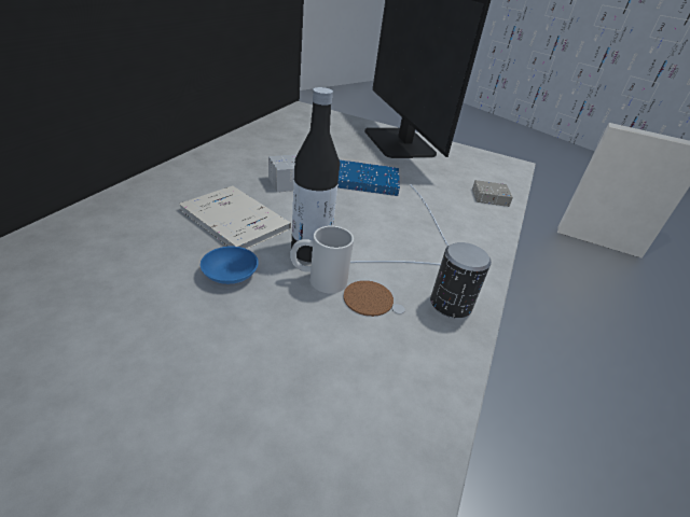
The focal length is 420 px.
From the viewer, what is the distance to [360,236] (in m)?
0.881

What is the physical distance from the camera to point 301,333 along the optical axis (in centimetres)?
64.9

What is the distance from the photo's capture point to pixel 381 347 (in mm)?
645

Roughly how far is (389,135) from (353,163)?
29.4 cm

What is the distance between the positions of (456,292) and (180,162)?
76.0 cm

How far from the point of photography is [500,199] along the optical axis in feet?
3.452

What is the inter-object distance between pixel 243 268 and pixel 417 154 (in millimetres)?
707

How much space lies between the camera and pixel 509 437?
51.20 inches

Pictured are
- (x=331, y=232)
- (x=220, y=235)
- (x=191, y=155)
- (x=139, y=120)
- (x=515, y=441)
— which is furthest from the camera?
(x=515, y=441)

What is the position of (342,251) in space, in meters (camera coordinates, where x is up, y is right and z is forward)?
(0.011, -0.004, 0.680)

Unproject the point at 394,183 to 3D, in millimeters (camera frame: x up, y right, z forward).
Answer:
(184, 121, 1044)

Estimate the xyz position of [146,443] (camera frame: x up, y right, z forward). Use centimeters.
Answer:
(-21.3, -22.9, 48.9)

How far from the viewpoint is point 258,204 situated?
2.979ft

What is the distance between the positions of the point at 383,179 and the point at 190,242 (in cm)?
49.4

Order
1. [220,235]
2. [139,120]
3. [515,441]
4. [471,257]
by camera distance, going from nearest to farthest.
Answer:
[471,257], [220,235], [139,120], [515,441]

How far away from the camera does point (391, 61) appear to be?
1.311 metres

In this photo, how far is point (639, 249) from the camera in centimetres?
220.6

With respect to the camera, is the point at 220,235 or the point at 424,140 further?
the point at 424,140

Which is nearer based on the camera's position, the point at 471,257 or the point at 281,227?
the point at 471,257

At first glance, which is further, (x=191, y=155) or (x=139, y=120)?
(x=191, y=155)

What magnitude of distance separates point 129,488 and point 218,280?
319mm

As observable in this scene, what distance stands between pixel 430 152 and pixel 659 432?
1171mm

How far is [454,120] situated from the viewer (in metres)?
1.015
